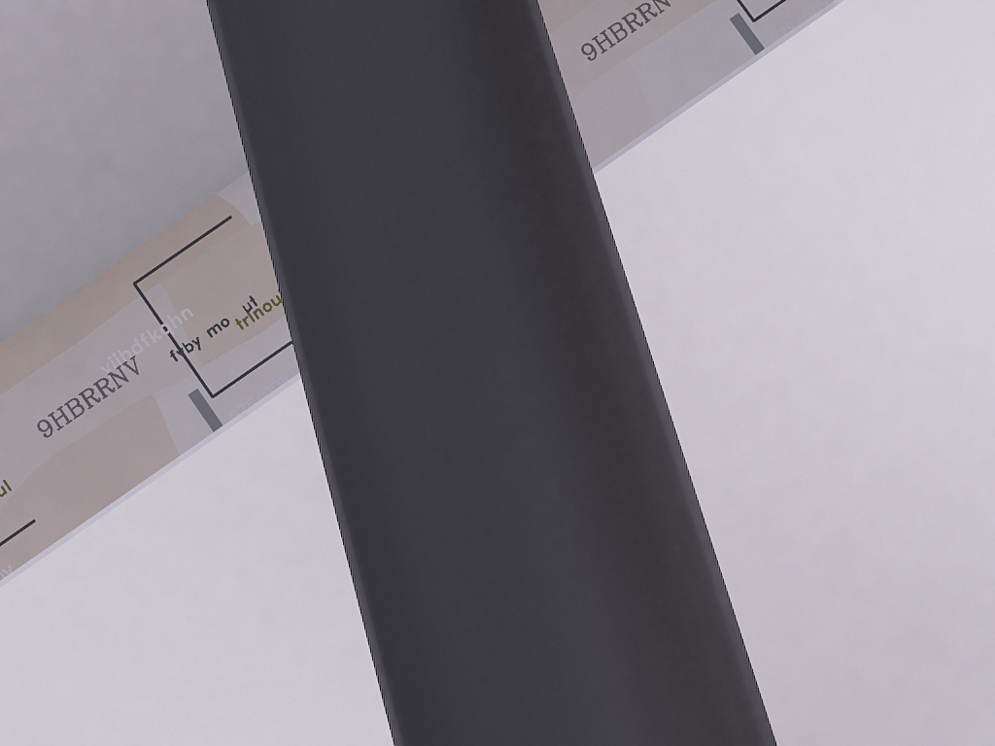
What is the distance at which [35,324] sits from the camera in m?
1.393

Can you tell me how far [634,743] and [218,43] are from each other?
0.199 metres

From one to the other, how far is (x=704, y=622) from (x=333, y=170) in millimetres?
122

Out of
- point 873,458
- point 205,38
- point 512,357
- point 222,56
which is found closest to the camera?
point 512,357

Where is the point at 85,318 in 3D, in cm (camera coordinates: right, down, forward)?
(-26.1, -3.5, 139.3)

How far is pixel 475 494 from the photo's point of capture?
1.404 ft

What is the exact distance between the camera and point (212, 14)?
0.511 m

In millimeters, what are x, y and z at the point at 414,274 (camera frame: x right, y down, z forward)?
(-17, -20, 447)

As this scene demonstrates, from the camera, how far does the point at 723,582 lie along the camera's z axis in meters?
0.452

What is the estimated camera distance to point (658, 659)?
41.7 cm

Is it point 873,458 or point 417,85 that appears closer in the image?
point 417,85

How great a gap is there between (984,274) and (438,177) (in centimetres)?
25.2

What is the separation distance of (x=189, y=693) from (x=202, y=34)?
528 mm

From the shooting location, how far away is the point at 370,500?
44.3 cm

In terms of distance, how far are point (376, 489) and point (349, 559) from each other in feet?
0.083

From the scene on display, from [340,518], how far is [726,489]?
0.211 meters

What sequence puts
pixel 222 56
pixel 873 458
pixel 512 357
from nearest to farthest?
pixel 512 357
pixel 222 56
pixel 873 458

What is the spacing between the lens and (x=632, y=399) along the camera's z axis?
447 millimetres

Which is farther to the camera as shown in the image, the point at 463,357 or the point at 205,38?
the point at 205,38

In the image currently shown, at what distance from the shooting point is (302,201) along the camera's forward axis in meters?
0.466

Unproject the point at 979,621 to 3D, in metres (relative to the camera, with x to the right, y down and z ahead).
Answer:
(0.140, 0.072, 0.642)

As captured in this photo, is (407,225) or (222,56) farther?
(222,56)

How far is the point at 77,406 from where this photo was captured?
4.552 ft
